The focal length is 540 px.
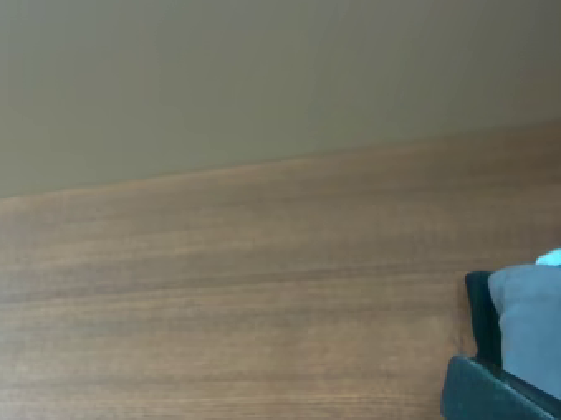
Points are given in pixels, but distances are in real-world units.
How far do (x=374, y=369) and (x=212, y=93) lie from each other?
360 millimetres

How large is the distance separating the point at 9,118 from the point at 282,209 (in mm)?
350

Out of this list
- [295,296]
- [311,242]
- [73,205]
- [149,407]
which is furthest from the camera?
[73,205]

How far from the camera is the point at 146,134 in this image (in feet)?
2.007

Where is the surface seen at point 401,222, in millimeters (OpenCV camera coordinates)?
(99, 10, 476)

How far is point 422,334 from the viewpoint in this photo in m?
0.359

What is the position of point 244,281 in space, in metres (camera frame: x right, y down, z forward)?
(-0.030, 0.057, 0.430)

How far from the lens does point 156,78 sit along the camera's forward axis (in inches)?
22.74

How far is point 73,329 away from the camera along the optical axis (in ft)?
1.325

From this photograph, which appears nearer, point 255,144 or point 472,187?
point 472,187

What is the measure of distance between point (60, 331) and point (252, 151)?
308 mm

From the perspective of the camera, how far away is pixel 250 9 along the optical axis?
542mm

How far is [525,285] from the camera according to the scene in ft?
1.107

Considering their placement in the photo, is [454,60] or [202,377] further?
[454,60]

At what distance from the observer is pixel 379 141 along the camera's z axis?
2.033ft

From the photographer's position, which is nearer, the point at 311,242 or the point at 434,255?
the point at 434,255

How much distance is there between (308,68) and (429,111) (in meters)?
0.138

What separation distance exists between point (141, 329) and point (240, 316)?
0.075m

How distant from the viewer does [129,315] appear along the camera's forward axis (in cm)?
41.2

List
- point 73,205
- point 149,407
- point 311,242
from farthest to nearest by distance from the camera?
point 73,205 → point 311,242 → point 149,407

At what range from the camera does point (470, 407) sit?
95 mm

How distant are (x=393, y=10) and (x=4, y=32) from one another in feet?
1.361

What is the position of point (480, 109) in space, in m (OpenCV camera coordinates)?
(0.209, -0.107, 0.602)
